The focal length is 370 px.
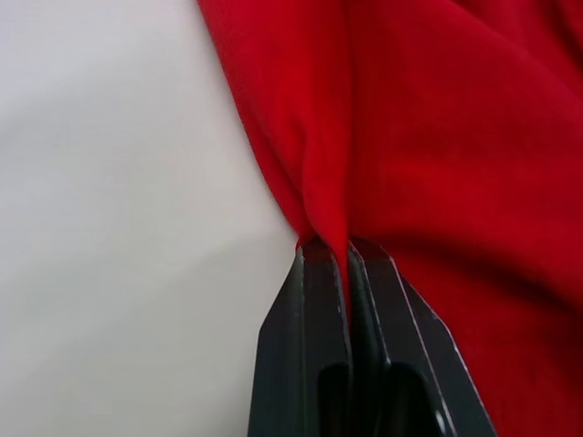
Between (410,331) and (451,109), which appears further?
(451,109)

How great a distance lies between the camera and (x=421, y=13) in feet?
0.336

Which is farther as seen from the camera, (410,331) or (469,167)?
(469,167)

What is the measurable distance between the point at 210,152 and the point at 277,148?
0.024 meters

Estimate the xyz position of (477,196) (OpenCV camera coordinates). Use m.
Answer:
(0.046, -0.006, 0.091)

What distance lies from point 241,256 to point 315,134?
0.037 m

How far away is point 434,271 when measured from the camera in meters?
0.091

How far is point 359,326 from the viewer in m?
0.066

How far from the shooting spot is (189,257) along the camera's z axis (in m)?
0.099

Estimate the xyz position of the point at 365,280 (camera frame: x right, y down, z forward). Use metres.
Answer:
(0.014, 0.011, 0.068)

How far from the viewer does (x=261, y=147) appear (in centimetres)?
10.1

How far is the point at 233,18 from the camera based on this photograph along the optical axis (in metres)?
0.105

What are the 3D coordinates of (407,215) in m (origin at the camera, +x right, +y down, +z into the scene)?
(0.028, -0.001, 0.091)

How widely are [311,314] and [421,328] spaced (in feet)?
0.060

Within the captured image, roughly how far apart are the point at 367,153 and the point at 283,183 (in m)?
0.024

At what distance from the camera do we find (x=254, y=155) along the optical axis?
10.5 cm

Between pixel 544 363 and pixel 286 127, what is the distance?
0.082 m

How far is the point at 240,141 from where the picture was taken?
4.24 inches

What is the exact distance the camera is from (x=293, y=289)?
0.222 ft

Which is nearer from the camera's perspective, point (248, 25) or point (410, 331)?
point (410, 331)
